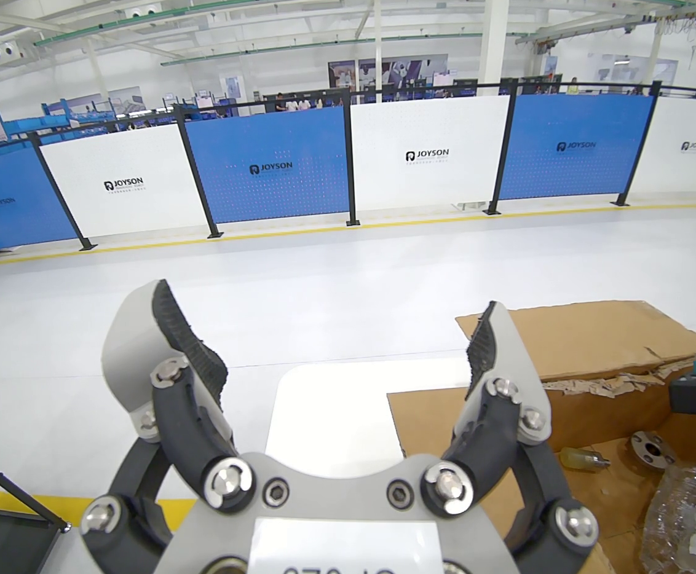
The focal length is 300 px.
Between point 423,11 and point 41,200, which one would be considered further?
point 423,11

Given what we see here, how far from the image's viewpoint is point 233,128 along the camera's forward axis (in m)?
2.50

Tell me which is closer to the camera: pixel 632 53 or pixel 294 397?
pixel 294 397

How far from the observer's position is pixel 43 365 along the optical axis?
1490mm

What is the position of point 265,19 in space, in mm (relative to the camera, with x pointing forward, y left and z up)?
(7610, 2223, 7303)

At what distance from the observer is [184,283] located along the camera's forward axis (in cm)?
212.1

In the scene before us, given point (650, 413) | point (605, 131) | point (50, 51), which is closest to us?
point (650, 413)

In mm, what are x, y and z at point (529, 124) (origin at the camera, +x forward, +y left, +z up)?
(2656, -1647, 1474)

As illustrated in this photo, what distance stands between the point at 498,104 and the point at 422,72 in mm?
7941

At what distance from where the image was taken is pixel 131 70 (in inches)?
308.09

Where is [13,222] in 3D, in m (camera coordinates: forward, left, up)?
(2.656, 3.452, 0.676)

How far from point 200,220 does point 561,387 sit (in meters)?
3.15

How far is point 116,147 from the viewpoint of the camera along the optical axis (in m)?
2.46

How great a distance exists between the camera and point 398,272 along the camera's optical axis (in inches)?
84.72

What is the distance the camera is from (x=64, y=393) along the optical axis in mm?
1331

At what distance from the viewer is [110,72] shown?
7.74 meters

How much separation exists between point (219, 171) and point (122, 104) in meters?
9.02

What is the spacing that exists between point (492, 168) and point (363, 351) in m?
2.38

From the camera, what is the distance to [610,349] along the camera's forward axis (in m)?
0.35

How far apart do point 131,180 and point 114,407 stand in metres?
2.26

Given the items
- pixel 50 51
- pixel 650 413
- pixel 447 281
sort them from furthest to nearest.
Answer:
pixel 50 51
pixel 447 281
pixel 650 413

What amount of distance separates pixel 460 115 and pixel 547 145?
92.4 centimetres

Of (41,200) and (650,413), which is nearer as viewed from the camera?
(650,413)
